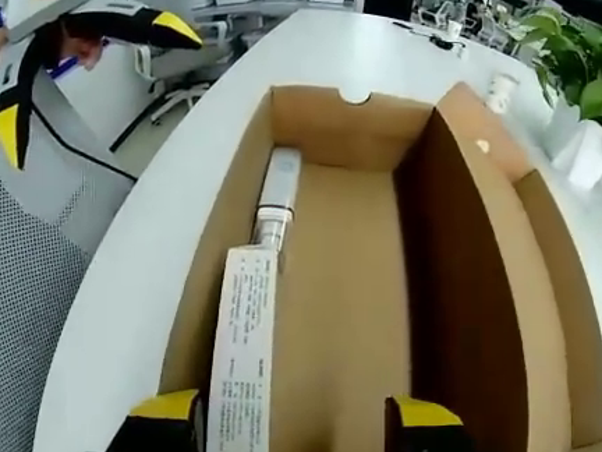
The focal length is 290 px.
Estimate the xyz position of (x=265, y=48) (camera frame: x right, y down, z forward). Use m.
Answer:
(-0.081, -0.429, 0.609)

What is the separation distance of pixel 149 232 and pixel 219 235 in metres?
0.13

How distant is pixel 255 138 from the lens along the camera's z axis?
0.707ft

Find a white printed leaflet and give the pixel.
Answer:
(238,362)

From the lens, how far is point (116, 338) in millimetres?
181

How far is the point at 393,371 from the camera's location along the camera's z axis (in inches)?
6.85

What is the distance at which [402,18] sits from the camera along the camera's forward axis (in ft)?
6.49

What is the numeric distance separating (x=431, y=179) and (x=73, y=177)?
0.33 m

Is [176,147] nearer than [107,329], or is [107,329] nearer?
[107,329]

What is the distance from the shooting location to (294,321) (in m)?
0.20

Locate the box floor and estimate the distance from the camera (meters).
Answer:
(343, 321), 0.197 meters

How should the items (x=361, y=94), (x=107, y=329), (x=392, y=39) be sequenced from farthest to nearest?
(x=392, y=39) → (x=361, y=94) → (x=107, y=329)

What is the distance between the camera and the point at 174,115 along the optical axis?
1.90 meters

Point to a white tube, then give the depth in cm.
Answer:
(280, 186), 24.0 cm

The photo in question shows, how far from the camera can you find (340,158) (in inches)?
11.59

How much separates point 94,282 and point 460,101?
372 millimetres

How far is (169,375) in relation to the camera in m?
0.09

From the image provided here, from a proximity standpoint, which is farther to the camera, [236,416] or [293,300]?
[293,300]

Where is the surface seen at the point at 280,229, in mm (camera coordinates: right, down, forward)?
(-15, 3, 218)

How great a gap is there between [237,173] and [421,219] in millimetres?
158
